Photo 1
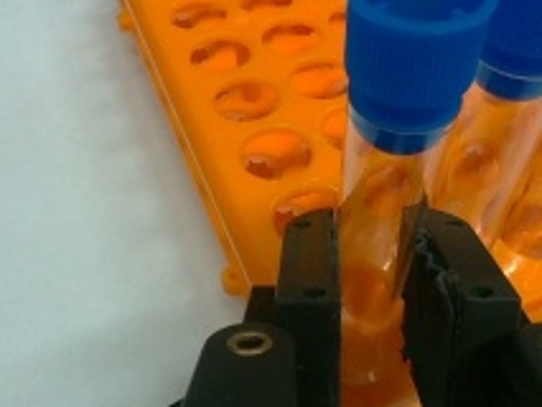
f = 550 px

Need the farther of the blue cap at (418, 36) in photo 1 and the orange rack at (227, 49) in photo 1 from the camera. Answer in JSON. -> {"value": "orange rack"}
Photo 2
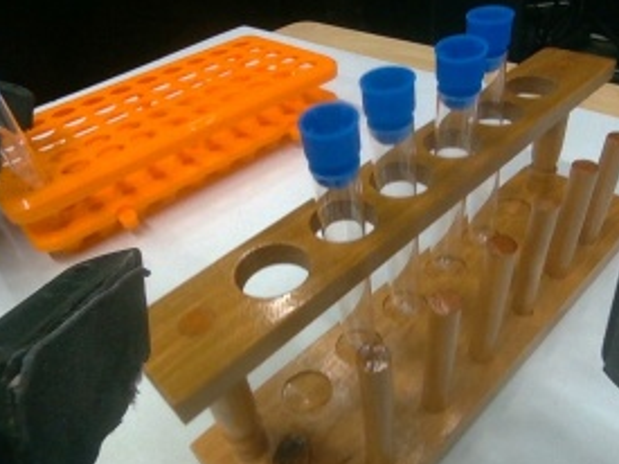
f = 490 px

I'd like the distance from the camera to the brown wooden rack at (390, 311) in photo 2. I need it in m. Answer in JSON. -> {"value_m": 0.218}
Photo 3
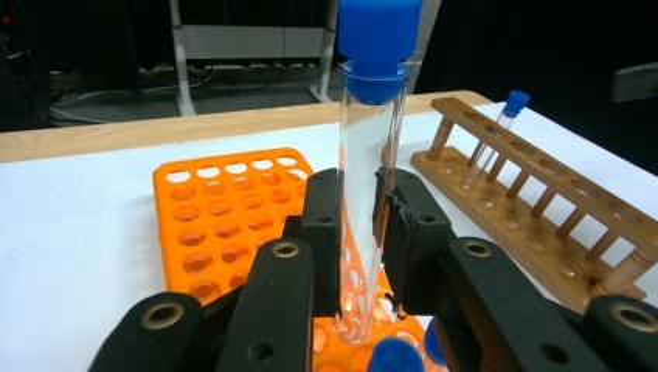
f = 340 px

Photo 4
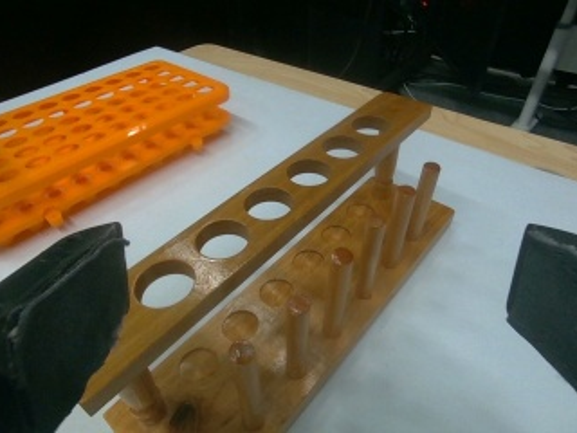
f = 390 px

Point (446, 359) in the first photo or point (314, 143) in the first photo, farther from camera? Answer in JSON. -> {"value": "point (314, 143) in the first photo"}
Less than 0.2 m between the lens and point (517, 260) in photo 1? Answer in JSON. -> {"value": true}
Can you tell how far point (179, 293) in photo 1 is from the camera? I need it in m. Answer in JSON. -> {"value_m": 0.173}
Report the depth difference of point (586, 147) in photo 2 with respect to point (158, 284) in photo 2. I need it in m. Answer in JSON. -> {"value_m": 0.044}
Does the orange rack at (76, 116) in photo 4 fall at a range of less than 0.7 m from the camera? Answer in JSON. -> {"value": true}
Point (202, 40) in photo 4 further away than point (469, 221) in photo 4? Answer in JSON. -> {"value": true}
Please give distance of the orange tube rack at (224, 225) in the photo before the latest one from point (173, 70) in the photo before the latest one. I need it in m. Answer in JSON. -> {"value_m": 2.141}
